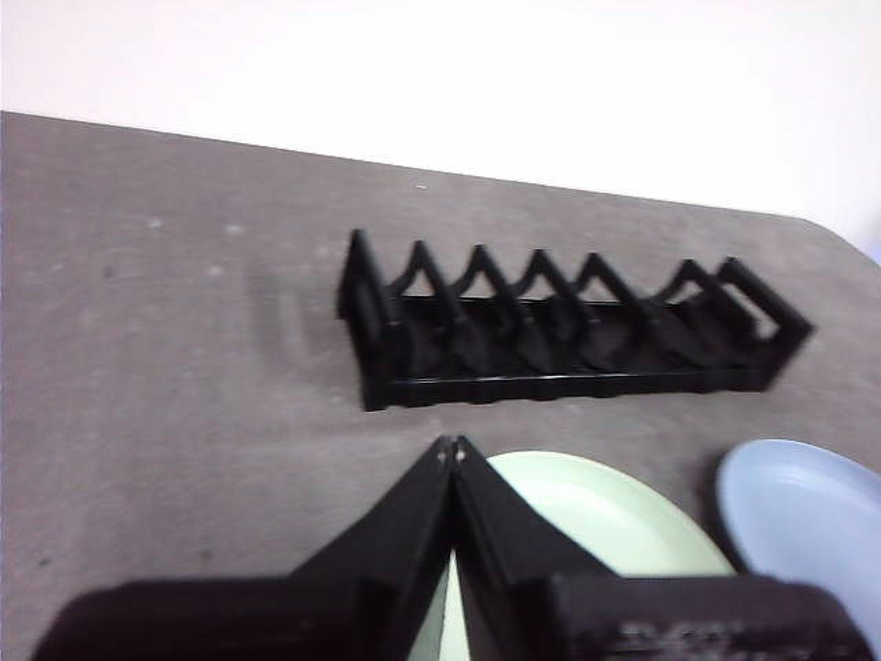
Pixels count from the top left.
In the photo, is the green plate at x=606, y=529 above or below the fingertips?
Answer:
below
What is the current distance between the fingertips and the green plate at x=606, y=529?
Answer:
302 millimetres
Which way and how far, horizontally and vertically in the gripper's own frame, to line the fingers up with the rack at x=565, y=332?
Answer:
92 millimetres right, then 105 millimetres down
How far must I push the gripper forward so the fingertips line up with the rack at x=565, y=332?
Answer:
356 millimetres
